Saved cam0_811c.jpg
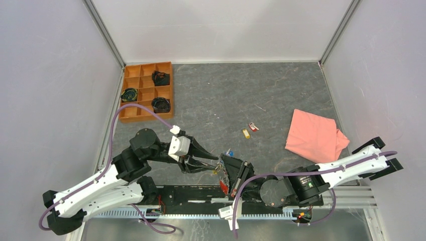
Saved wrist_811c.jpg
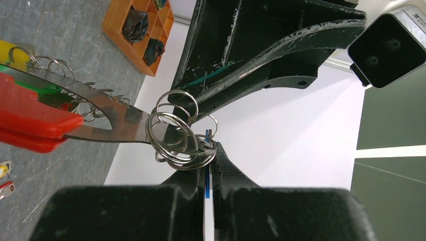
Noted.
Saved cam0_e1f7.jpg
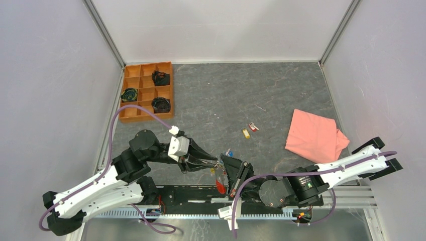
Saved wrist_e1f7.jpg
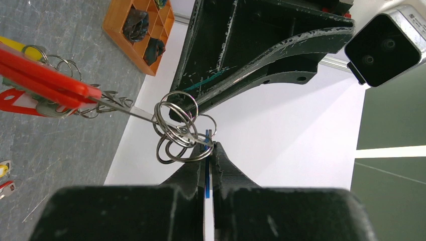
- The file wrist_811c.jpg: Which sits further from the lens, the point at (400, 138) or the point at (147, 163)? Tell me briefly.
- The point at (400, 138).
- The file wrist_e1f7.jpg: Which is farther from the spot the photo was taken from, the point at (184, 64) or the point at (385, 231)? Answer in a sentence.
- The point at (385, 231) sits farther back.
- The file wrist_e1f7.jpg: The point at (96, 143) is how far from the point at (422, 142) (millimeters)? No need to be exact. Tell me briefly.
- About 2562 mm apart.
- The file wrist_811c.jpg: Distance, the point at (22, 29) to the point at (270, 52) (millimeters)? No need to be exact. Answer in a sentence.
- That's roughly 412 mm.
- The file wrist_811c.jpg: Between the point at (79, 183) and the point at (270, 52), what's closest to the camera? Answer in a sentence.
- The point at (270, 52) is closer to the camera.
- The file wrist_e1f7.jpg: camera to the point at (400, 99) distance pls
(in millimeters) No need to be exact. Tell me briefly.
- Roughly 2184 mm.
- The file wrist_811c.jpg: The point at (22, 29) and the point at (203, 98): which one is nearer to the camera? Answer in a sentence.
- The point at (203, 98) is nearer the lens.
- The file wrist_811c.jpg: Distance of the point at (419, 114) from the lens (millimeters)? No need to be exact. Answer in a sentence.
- The camera is 1960 mm from the point at (419, 114).
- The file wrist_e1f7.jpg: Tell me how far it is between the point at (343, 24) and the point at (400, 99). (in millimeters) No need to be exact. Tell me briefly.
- Around 2758 mm, point to point.
